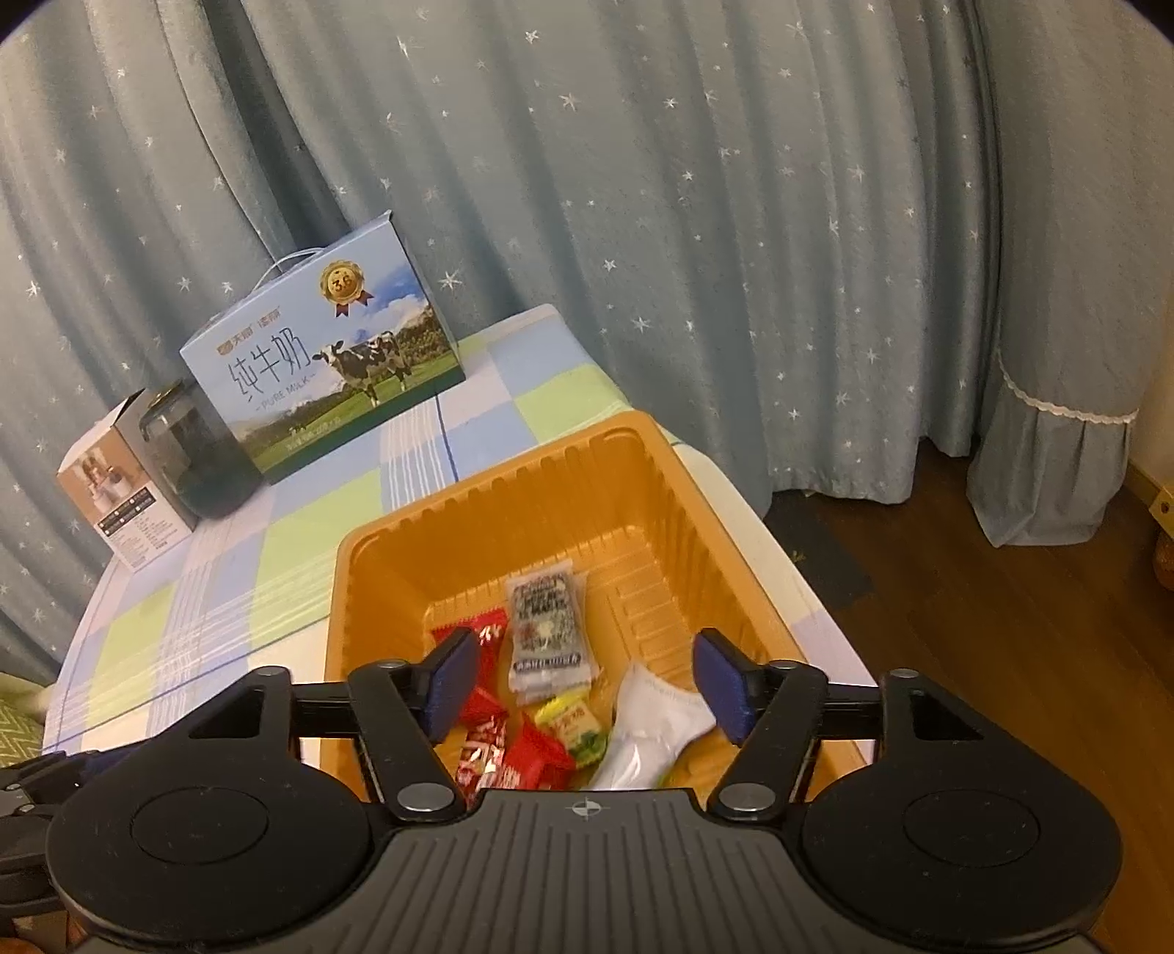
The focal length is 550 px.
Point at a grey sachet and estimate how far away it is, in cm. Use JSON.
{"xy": [547, 624], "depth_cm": 29.2}
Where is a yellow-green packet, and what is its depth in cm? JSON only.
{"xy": [573, 727], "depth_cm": 24.8}
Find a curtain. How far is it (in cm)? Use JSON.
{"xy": [734, 221], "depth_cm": 83.4}
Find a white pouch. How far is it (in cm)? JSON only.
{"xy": [646, 723], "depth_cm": 23.1}
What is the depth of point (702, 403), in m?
0.947
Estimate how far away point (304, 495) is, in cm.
53.3
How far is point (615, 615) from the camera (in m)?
0.313
